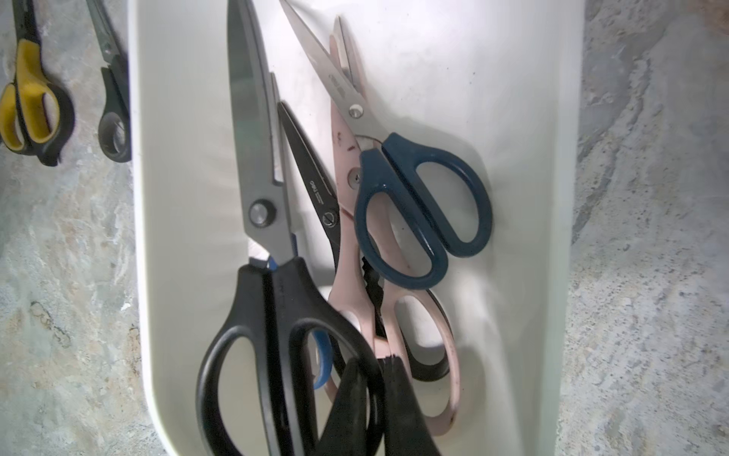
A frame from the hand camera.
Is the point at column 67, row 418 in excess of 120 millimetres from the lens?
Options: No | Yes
Yes
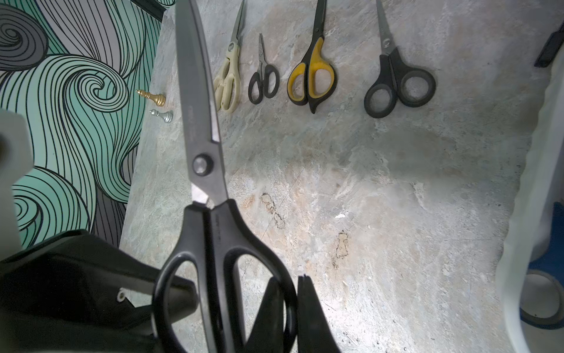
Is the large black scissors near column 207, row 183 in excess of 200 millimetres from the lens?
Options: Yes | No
No
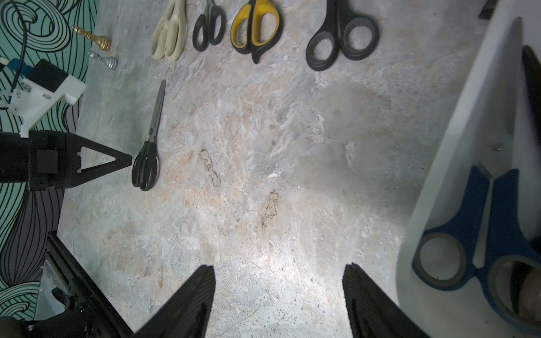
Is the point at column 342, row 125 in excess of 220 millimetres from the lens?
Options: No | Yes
No
